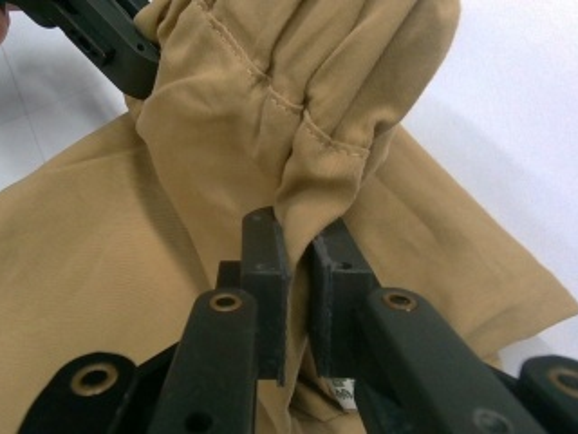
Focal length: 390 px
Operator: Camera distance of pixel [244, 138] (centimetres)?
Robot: 9.7 centimetres
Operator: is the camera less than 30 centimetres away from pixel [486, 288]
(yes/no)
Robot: Yes
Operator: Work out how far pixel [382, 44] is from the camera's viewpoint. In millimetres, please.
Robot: 81 millimetres
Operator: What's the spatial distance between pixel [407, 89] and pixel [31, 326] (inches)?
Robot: 6.2 inches
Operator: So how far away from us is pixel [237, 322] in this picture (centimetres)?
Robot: 6.3 centimetres
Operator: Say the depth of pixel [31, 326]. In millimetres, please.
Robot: 146 millimetres
